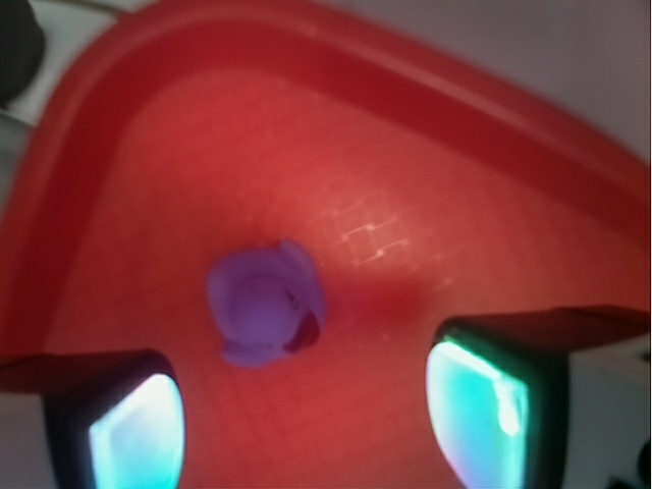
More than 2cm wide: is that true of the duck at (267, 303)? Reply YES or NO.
YES

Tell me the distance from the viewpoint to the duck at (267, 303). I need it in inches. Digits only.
4.0

